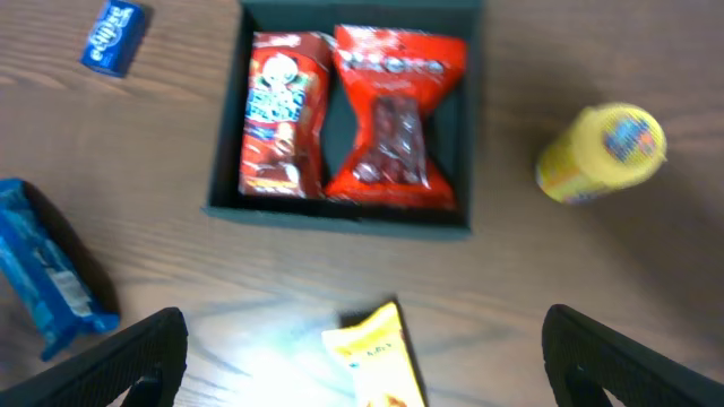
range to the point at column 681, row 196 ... 0.32m.
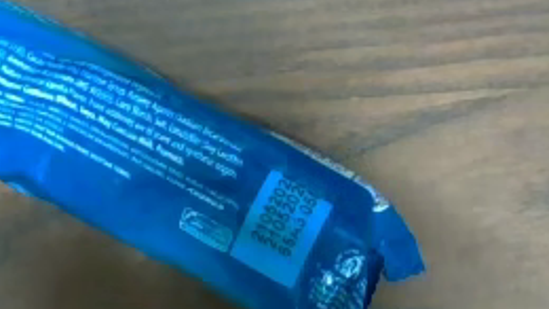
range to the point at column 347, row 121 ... 0.22m.
